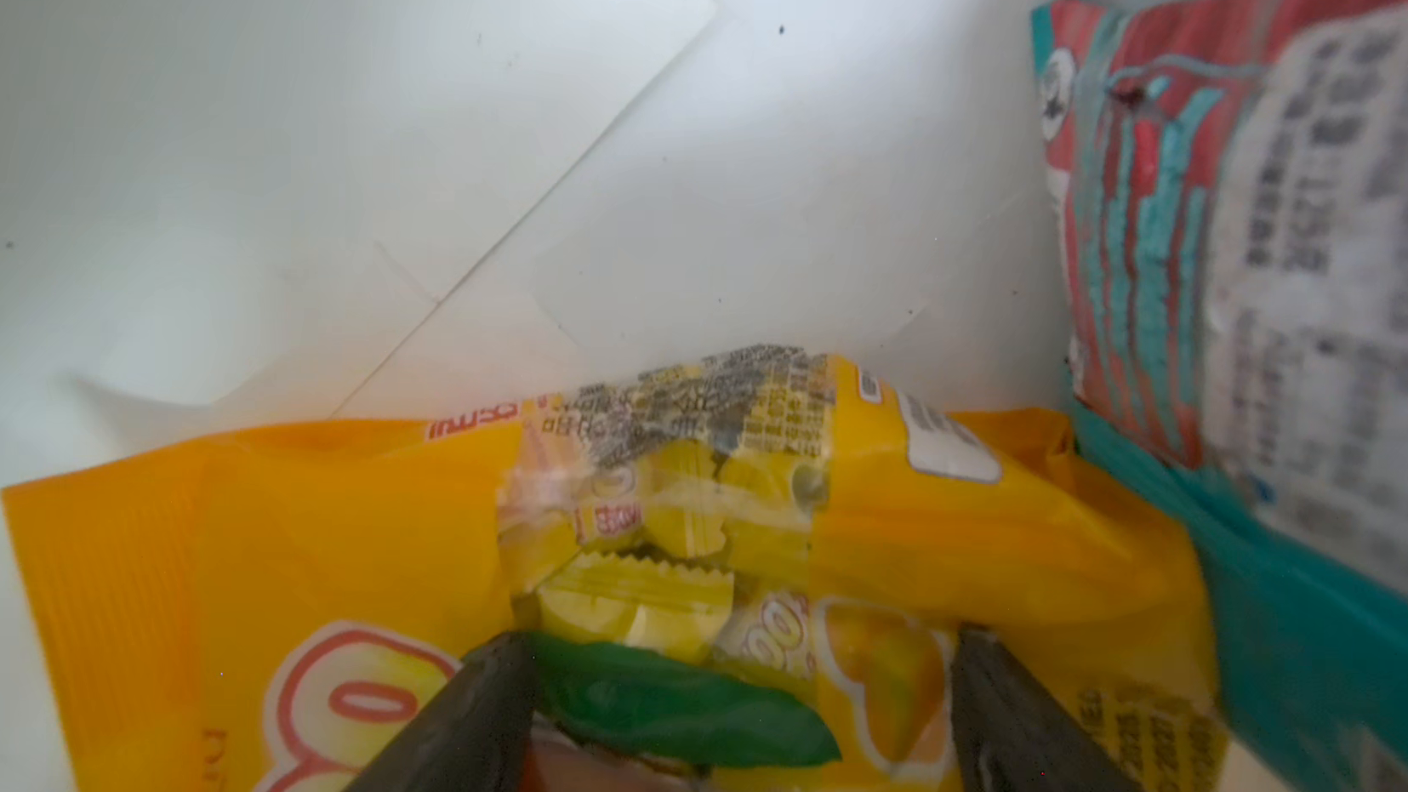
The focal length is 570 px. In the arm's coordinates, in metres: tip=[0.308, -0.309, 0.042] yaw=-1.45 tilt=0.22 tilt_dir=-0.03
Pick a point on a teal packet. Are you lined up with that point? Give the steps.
Teal packet: at (1325, 299)
Going straight down, the gripper lands at: (730, 671)
Gap right in the picture ≈ 0.058 m
Gap up in the picture ≈ 0.061 m
Picture right, in the arm's axes = (cos(yaw), sin(yaw)) = (cos(-1.45), sin(-1.45)) = (0.121, -0.993)
Picture up, in the arm's axes = (-sin(yaw), cos(yaw)) = (0.993, 0.121)
Move = gap right × picture right + gap up × picture up = 0.058 × (0.121, -0.993) + 0.061 × (0.993, 0.121) = (0.068, -0.050) m
Goal = tip + move = (0.308, -0.309) + (0.068, -0.050) = (0.376, -0.359) m
Length of the move = √(0.068² + (-0.050)²) = 0.084 m
Lined up (within 0.02 m)? 0.084 ≥ 0.02, so no
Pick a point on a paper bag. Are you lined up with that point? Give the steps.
Paper bag: at (264, 121)
Going straight down, the gripper lands at: (730, 671)
Gap right in the picture ≈ -0.077 m
Gap up in the picture ≈ 0.083 m
Picture right, in the arm's axes = (cos(yaw), sin(yaw)) = (cos(-1.45), sin(-1.45)) = (0.121, -0.993)
Picture up, in the arm's axes = (-sin(yaw), cos(yaw)) = (0.993, 0.121)
Move = gap right × picture right + gap up × picture up = -0.077 × (0.121, -0.993) + 0.083 × (0.993, 0.121) = (0.073, 0.087) m
Goal = tip + move = (0.308, -0.309) + (0.073, 0.087) = (0.381, -0.222) m
Length of the move = √(0.073² + 0.087²) = 0.114 m
Lined up (within 0.02 m)? 0.114 ≥ 0.02, so no
